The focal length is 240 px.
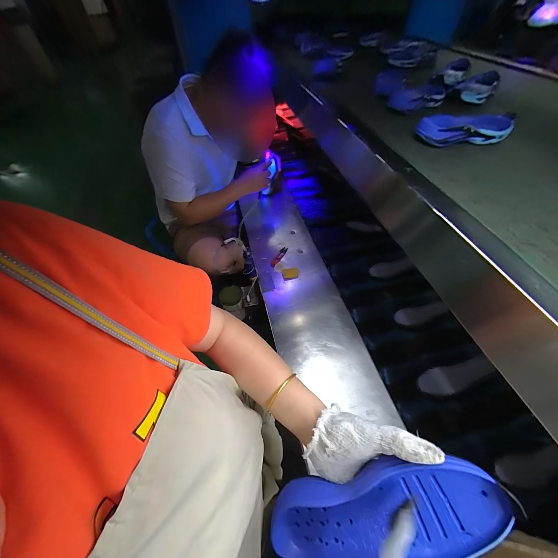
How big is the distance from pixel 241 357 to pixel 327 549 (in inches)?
8.90

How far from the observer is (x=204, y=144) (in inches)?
32.76

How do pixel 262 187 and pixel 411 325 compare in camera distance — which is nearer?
pixel 411 325

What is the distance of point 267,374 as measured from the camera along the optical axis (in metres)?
0.31

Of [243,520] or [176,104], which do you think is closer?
[243,520]

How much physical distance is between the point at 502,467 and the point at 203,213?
109.5 centimetres

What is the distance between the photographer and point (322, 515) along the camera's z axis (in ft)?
0.86

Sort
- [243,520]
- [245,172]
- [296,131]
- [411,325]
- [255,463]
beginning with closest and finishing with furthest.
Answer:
[243,520] < [255,463] < [411,325] < [245,172] < [296,131]

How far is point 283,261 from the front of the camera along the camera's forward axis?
33.67 inches

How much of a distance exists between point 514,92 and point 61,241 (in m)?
1.00

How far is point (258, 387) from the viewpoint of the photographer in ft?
1.02

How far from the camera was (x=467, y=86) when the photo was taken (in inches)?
25.18

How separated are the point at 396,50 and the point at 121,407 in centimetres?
143.2

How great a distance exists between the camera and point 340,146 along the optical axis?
967 millimetres

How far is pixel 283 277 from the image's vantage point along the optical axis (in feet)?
2.61

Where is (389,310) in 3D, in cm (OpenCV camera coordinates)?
(35.6, 10.3, 75.5)

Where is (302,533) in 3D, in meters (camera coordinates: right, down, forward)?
(0.026, 0.293, 0.270)

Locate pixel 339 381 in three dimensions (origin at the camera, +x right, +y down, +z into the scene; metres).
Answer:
(0.152, 0.258, 0.592)

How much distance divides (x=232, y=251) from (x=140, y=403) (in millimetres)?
785

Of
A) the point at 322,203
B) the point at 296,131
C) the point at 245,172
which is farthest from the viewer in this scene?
the point at 296,131

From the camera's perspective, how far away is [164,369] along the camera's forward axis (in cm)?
19.5

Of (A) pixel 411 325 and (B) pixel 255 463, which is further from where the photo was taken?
(A) pixel 411 325

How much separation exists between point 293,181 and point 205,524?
122.4 centimetres
